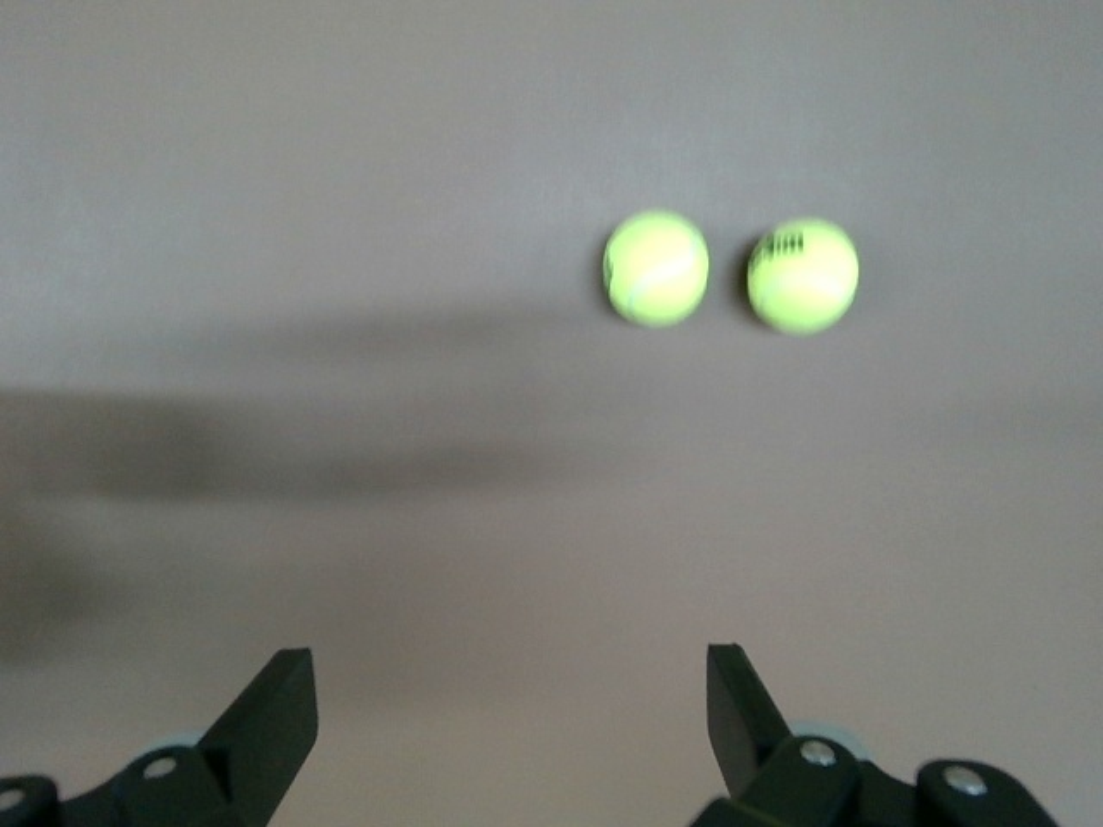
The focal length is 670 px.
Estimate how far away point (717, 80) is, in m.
0.435
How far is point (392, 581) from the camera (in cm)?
51.3
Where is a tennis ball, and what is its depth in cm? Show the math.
Pixel: (657, 254)
Endpoints: (655, 211), (655, 326)
Size in pixels = 326 − 211 = 115 px
Real size ≈ 7.2 cm
Depth = focal length × real size ÷ size in pixels = 670 × 7.2 ÷ 115 = 41.9 cm
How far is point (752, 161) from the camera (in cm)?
44.7
